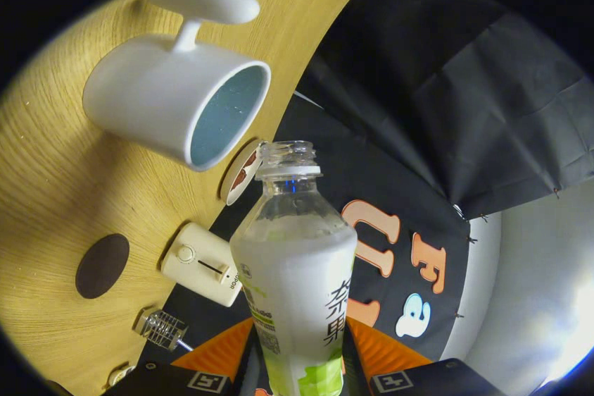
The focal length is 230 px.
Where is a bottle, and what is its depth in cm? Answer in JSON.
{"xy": [295, 237], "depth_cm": 8.6}
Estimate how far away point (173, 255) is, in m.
0.368
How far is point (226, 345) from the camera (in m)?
0.100
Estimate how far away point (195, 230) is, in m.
0.405
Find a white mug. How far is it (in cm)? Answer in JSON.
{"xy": [176, 91], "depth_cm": 7.2}
